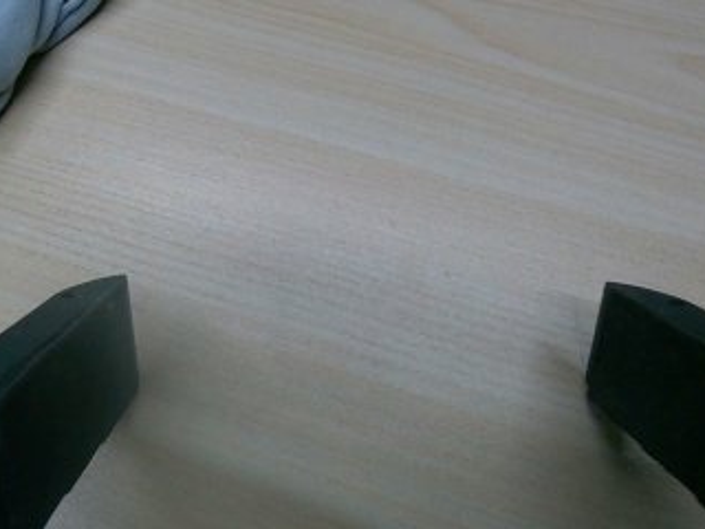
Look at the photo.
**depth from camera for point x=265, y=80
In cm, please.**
Looks like 13.5 cm.

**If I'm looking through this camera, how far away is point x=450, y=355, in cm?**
10.1 cm or so.

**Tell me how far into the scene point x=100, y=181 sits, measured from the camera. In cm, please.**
Approximately 11.6 cm.

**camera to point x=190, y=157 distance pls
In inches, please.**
4.8 in or so.

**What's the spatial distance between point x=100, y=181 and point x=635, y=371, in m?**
About 0.120 m.

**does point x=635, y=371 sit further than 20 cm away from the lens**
No.

